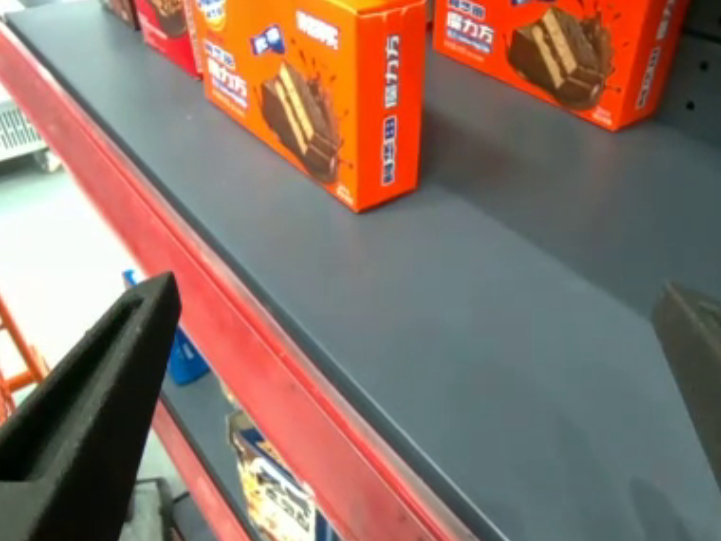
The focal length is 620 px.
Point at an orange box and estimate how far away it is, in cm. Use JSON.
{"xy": [572, 33], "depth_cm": 41.2}
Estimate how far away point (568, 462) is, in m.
0.23
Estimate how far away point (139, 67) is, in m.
0.48
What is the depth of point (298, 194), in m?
0.36
